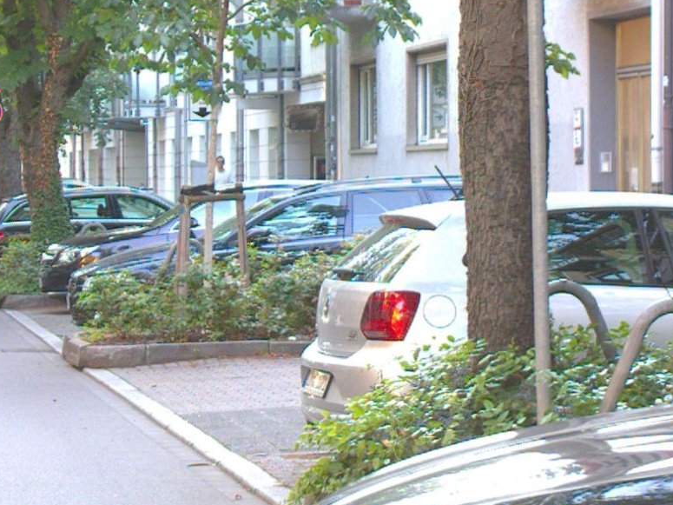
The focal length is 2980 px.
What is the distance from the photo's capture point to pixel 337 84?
5471 centimetres

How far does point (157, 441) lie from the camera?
723 inches

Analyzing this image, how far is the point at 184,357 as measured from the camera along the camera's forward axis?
2495 cm

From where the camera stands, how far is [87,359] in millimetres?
26891

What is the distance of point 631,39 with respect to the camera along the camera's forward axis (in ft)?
115

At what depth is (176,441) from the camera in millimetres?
18408

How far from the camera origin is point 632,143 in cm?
3508

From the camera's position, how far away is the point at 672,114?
111 ft
